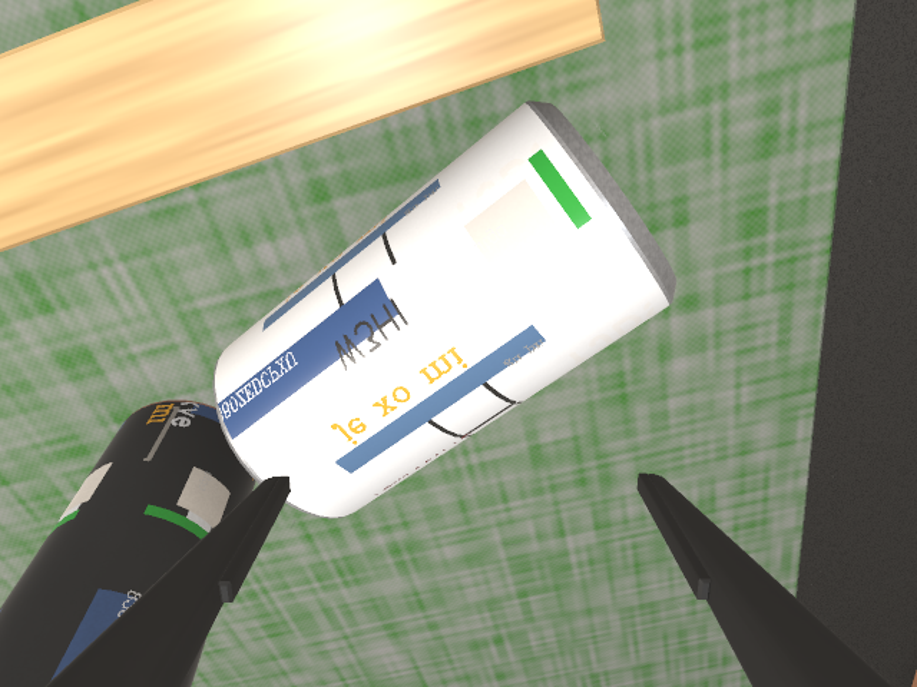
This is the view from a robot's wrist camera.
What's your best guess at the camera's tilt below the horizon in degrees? 59 deg.
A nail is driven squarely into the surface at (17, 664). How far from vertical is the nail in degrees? 90 deg.
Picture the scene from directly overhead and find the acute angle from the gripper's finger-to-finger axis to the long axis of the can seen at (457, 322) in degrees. 38 deg.
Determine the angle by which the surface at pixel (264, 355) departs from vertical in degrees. 27 deg.
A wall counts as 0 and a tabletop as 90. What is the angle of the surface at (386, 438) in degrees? 84 deg.
